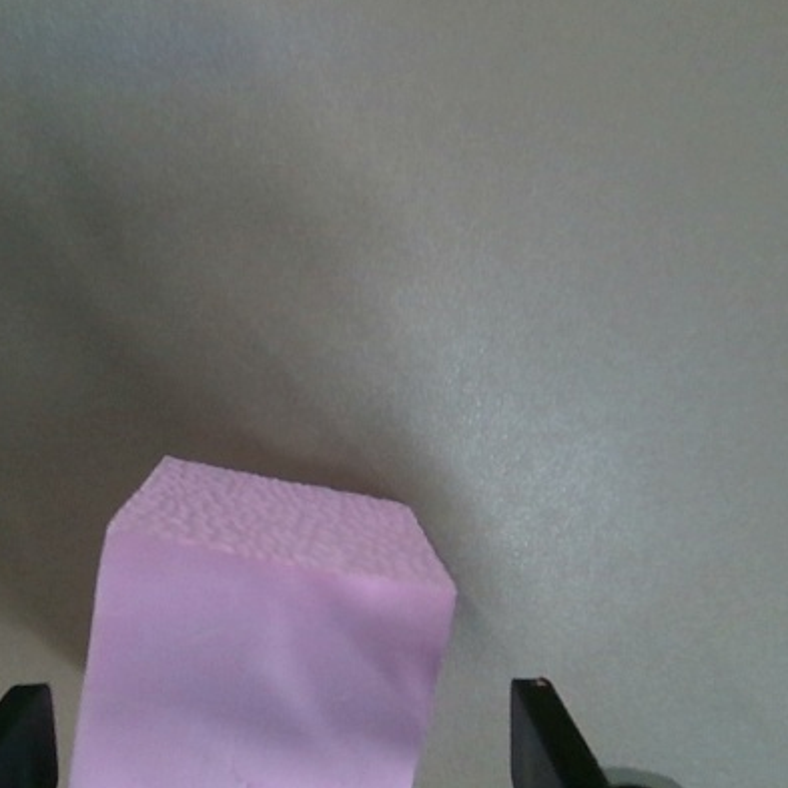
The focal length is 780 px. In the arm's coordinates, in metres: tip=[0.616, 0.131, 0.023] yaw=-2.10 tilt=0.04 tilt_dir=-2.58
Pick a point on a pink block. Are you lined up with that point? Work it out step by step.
Pink block: at (261, 708)
Where the gripper would land: (284, 690)
Gap right in the image ≈ -0.003 m
Gap up in the image ≈ 0.013 m (measured parallel to the ground, though from here the point appears below the landing spot)
Image right, in the arm's axes = (cos(yaw), sin(yaw)) = (cos(-2.10), sin(-2.10)) = (-0.505, -0.863)
Image up, in the arm's axes = (-sin(yaw), cos(yaw)) = (0.863, -0.505)
Move = gap right * image right + gap up * image up = -0.003 * (-0.505, -0.863) + 0.013 * (0.863, -0.505) = (0.013, -0.004) m
Target = tip + move = (0.616, 0.131) + (0.013, -0.004) = (0.629, 0.127) m
Distance to move = sqrt(0.013^2 + (-0.004)^2) = 0.014 m
Lined up (within 0.02 m)? 0.014 < 0.02, so yes
